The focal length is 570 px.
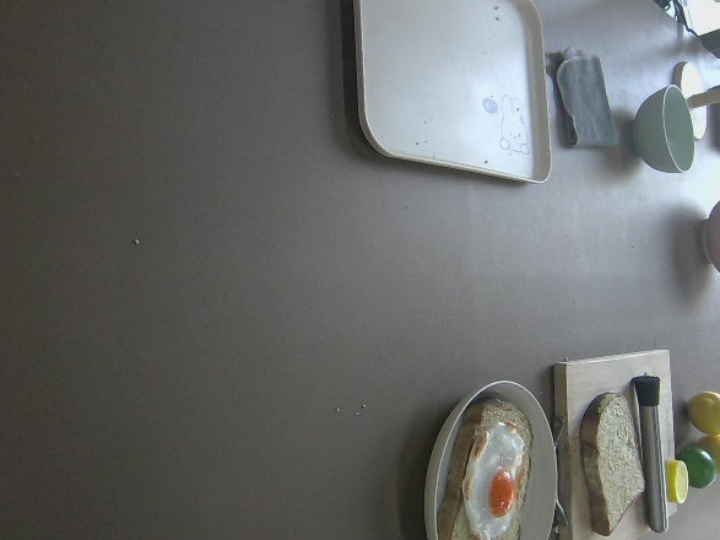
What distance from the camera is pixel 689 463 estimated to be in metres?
0.894

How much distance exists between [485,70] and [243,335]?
1.311 feet

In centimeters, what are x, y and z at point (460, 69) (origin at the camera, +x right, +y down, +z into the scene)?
(10.1, -20.2, 57.6)

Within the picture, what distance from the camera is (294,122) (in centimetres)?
42.6

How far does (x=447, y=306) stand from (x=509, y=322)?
0.350ft

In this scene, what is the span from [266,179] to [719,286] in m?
1.078

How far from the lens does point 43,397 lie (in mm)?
296

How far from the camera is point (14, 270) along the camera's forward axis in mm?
291

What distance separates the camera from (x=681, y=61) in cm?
108.2

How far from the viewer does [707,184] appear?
3.747ft

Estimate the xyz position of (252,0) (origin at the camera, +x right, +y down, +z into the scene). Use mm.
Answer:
(-78, -194, 407)

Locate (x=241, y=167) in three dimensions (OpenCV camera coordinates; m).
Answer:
(-0.082, -0.071, 0.391)

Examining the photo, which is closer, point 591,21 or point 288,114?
point 288,114

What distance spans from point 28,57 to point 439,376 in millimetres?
395

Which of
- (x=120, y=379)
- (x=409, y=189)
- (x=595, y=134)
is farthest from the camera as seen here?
(x=595, y=134)

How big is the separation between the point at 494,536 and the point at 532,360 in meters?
0.196

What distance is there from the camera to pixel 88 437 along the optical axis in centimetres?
31.0

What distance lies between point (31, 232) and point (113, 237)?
0.043 metres

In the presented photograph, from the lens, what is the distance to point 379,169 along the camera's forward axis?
486 millimetres

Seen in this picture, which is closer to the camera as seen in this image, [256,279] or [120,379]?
[120,379]

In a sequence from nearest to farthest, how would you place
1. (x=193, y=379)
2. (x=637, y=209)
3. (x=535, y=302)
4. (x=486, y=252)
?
(x=193, y=379)
(x=486, y=252)
(x=535, y=302)
(x=637, y=209)

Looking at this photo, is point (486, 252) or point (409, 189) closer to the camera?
point (409, 189)

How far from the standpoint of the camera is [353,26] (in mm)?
476
